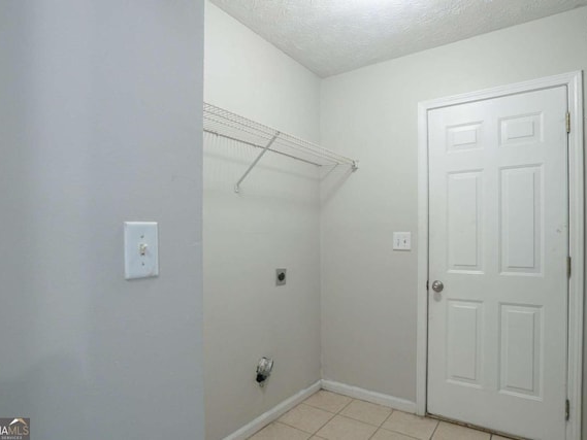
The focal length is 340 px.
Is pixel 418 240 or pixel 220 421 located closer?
pixel 220 421

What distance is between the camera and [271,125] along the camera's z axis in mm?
2352

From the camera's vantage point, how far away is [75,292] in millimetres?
642

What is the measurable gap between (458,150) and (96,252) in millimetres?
2232

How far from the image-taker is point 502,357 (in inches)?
82.8

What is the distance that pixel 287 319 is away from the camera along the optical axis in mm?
2447

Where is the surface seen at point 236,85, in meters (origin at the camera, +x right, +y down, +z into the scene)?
(-0.35, -0.83, 2.09)

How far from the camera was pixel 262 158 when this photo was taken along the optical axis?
2.25 meters

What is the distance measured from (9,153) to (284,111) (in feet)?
6.75

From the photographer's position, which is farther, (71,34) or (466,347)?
(466,347)

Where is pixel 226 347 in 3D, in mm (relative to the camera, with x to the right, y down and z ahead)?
(-392, 745, 1982)

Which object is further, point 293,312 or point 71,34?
point 293,312

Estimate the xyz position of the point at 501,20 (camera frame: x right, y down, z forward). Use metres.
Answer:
(1.25, -1.20, 2.03)

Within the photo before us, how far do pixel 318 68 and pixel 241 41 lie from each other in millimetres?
761

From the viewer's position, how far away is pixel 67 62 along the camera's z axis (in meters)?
0.63

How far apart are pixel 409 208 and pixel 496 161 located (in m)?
0.61

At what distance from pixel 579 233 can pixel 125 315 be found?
2271 mm

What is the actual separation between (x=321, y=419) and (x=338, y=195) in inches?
63.5

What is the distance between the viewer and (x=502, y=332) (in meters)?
2.11

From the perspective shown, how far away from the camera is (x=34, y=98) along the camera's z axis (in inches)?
23.2

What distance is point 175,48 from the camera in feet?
2.68
